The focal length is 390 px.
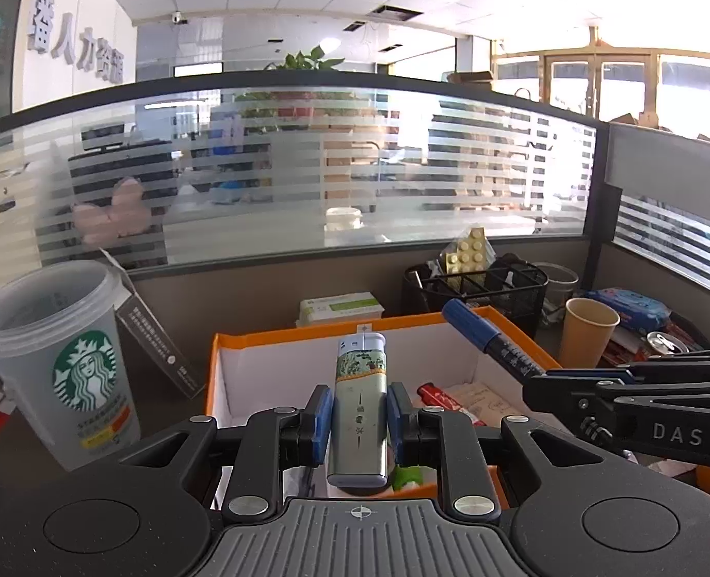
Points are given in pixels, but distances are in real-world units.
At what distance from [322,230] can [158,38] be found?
496.5 cm

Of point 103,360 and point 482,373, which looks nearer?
point 103,360

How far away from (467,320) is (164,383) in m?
0.376

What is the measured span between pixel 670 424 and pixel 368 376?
11.2 centimetres

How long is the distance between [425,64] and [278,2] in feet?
8.209

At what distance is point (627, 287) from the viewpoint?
0.573 meters

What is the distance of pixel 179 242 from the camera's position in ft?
1.371

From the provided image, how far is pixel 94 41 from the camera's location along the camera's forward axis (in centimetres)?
215.2

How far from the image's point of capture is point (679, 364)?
0.141 m

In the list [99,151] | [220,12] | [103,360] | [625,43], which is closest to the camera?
[103,360]

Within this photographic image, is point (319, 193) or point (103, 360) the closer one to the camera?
point (103, 360)

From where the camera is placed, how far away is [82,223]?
366 millimetres

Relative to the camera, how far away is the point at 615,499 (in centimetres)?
5.1

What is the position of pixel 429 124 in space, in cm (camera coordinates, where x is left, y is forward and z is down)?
(-9.4, 46.0, -21.3)

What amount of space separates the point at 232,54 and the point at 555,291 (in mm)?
5252

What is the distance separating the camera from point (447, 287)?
1.530ft

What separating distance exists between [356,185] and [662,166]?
0.508 meters

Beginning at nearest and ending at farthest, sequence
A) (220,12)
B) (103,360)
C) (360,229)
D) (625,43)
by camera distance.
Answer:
(103,360) < (360,229) < (625,43) < (220,12)

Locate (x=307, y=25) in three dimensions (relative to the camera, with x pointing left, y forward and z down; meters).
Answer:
(0.661, 4.344, -3.598)

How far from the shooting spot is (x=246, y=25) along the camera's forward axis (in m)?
3.965

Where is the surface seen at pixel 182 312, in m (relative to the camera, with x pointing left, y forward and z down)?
(0.213, 0.442, 0.029)

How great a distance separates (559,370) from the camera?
0.595 feet

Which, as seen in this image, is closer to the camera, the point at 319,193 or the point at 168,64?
the point at 319,193
